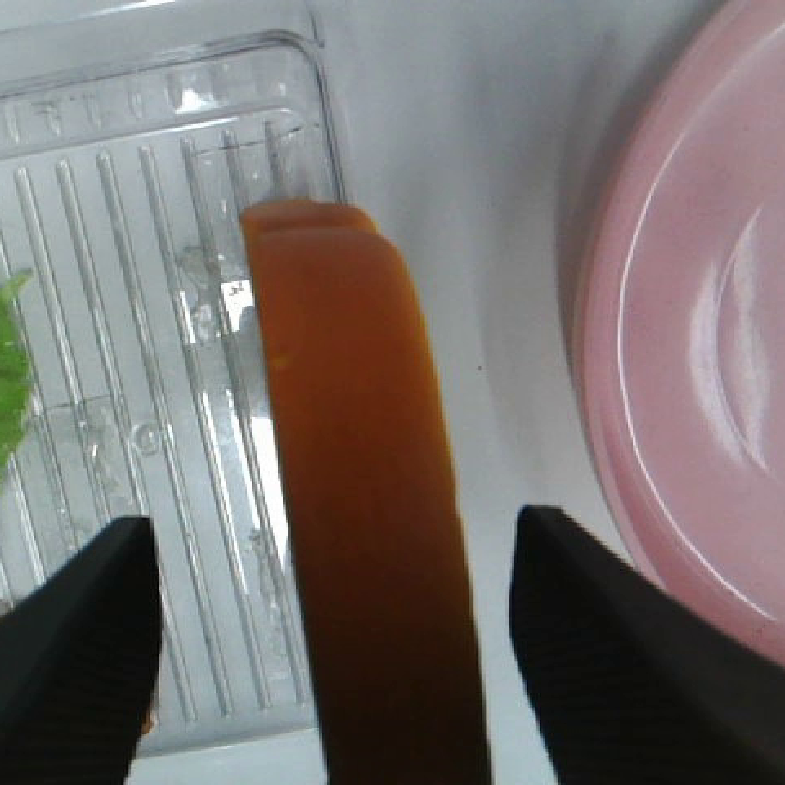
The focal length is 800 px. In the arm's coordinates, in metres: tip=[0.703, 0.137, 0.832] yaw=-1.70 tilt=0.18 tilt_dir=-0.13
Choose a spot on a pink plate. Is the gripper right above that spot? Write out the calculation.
Pink plate: pixel (718, 318)
Where the gripper would land: (328, 569)
Offset right in the image ≈ 0.101 m
Offset up in the image ≈ 0.026 m
Image right, in the arm's axes = (cos(yaw), sin(yaw)) = (cos(-1.70), sin(-1.70)) = (-0.129, -0.992)
Image up, in the arm's axes = (-sin(yaw), cos(yaw)) = (0.992, -0.129)
Move = offset right × image right + offset up × image up = 0.101 × (-0.129, -0.992) + 0.026 × (0.992, -0.129) = (0.013, -0.104) m
Goal = tip + move = (0.703, 0.137) + (0.013, -0.104) = (0.716, 0.033) m
Length of the move = √(0.013² + (-0.104)²) = 0.105 m
Lined up (within 0.02 m)? 0.105 ≥ 0.02, so no
